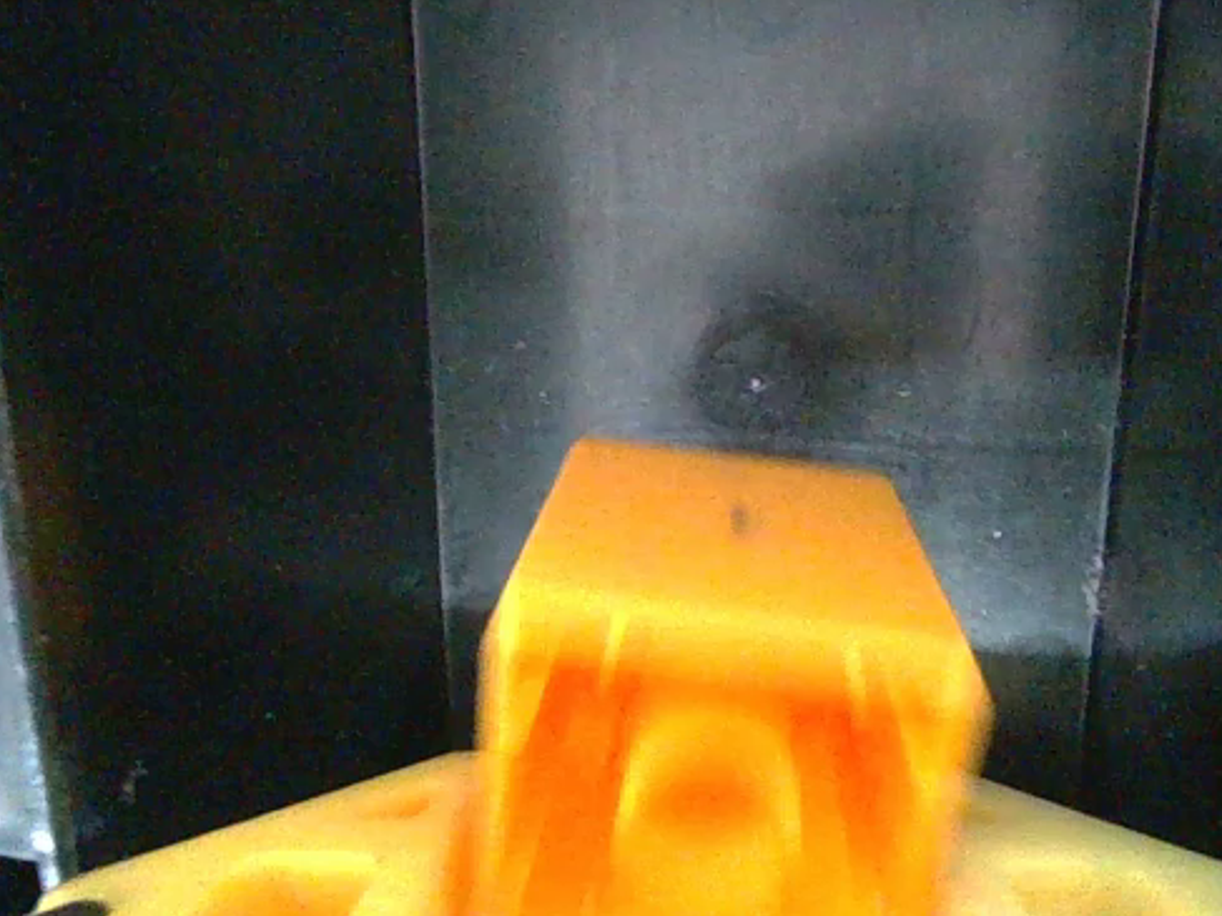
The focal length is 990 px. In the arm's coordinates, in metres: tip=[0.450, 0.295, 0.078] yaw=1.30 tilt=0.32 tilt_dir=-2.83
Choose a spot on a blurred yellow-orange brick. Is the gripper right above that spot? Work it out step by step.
Blurred yellow-orange brick: at (718, 678)
Going straight down, the gripper lands at: (689, 801)
Error right in the image: about 0.005 m
Error up in the image: about 0.021 m
Image right, in the arm's axes = (cos(yaw), sin(yaw)) = (cos(1.30), sin(1.30)) = (0.267, 0.964)
Image up, in the arm's axes = (-sin(yaw), cos(yaw)) = (-0.964, 0.267)
Move = error right * image right + error up * image up = 0.005 * (0.267, 0.964) + 0.021 * (-0.964, 0.267) = (-0.019, 0.010) m
Target = tip + move = (0.450, 0.295) + (-0.019, 0.010) = (0.431, 0.305) m
Distance to move = sqrt((-0.019)^2 + 0.010^2) = 0.021 m
Lined up (within 0.02 m)? 0.021 >= 0.02, so no
